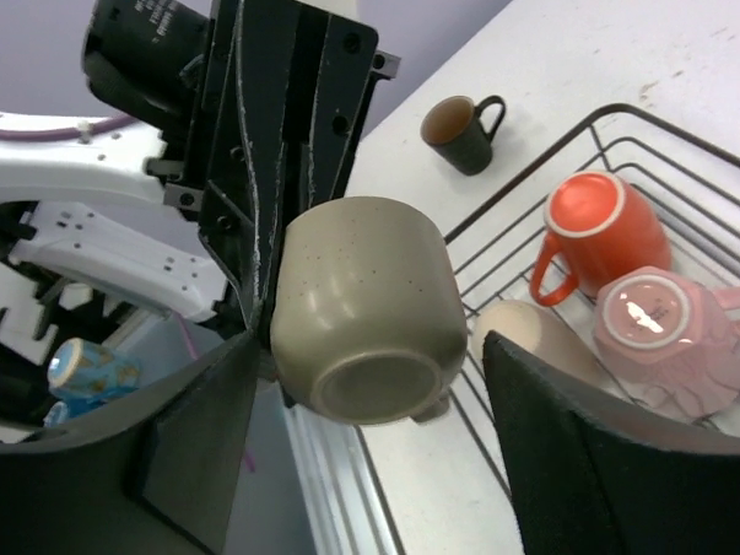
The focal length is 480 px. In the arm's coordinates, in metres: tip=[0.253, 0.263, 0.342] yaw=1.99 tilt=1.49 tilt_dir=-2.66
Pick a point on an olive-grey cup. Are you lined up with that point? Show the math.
Olive-grey cup: at (363, 310)
Spot straight below the gripper: (368, 326)
Offset right in the image ≈ 0.013 m
Offset up in the image ≈ -0.007 m, ignoring height (the point only appears above the landing spot because of the viewpoint)
Image right, in the arm's axes = (cos(yaw), sin(yaw)) = (cos(1.99), sin(1.99)) = (-0.407, 0.913)
Image up, in the arm's axes = (-sin(yaw), cos(yaw)) = (-0.913, -0.407)
Move = offset right × image right + offset up × image up = 0.013 × (-0.407, 0.913) + (-0.007) × (-0.913, -0.407) = (0.001, 0.015) m
Goal = tip + move = (0.253, 0.263) + (0.001, 0.015) = (0.254, 0.278) m
Length of the move = √(0.001² + 0.015²) = 0.015 m
Lined up (within 0.02 m)? 0.015 < 0.02, so yes
